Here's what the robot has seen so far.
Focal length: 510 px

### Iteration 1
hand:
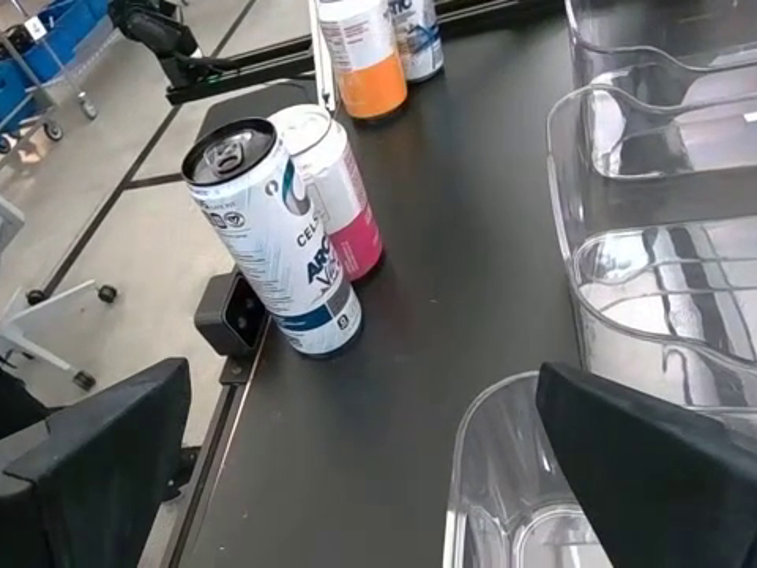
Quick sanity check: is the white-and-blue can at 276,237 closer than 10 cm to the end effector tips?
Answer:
Nope

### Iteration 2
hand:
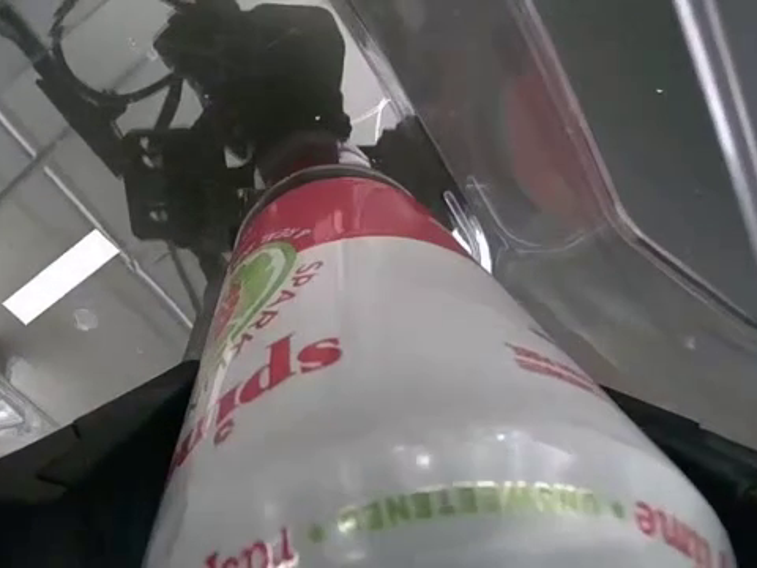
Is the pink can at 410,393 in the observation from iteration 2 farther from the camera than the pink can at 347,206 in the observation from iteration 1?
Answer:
Nope
